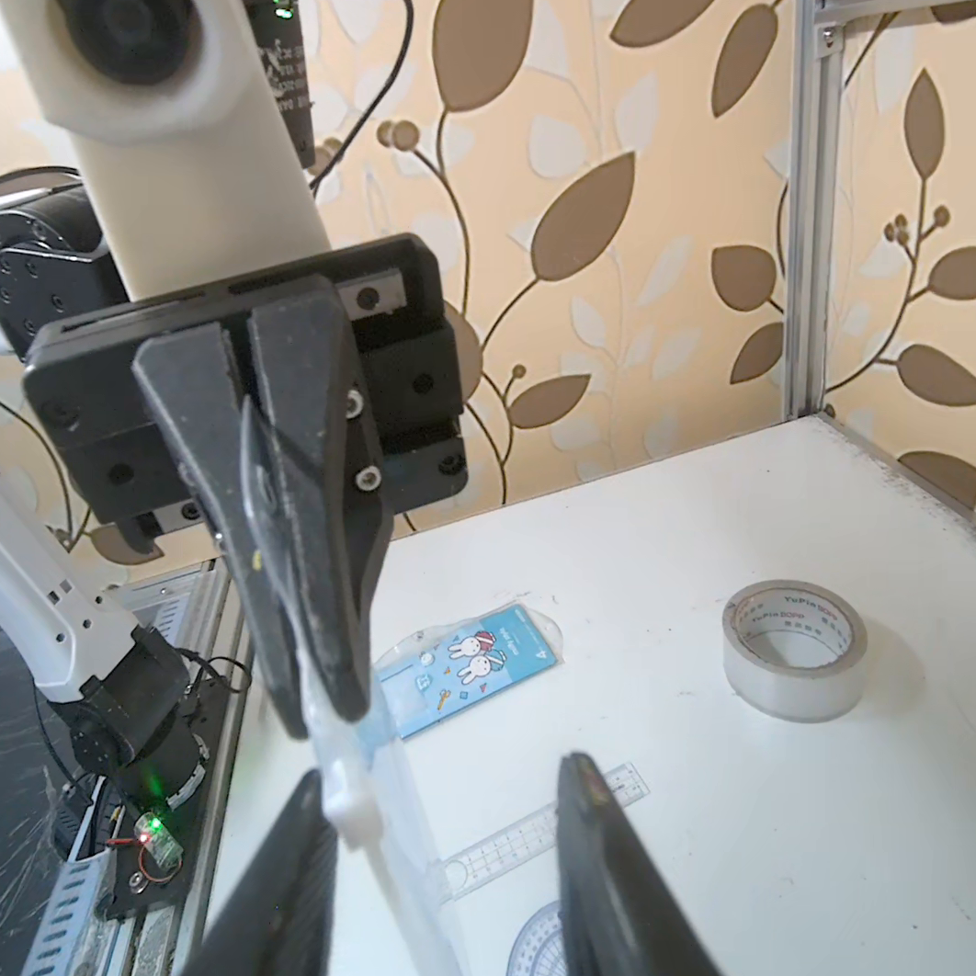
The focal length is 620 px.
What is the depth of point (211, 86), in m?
0.123
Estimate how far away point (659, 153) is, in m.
0.674
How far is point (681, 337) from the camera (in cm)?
77.2
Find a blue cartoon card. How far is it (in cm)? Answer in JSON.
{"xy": [494, 652], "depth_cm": 58.3}
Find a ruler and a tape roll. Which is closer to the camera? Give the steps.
Ruler: pixel (525, 839), depth ≈ 43.6 cm
Tape roll: pixel (795, 632), depth ≈ 49.8 cm
Depths: 43.6 < 49.8
Closer: ruler
